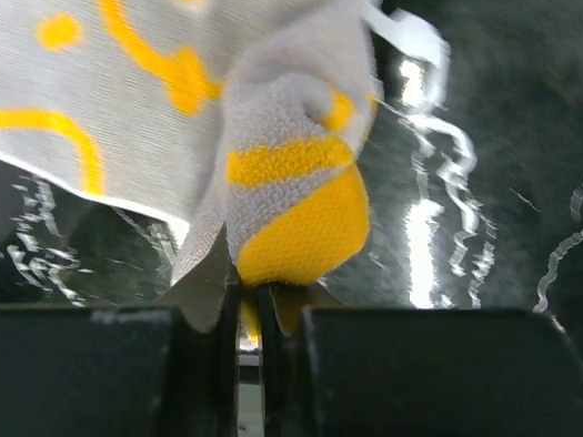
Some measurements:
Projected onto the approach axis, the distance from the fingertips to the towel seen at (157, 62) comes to 5 centimetres.
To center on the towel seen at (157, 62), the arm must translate left.
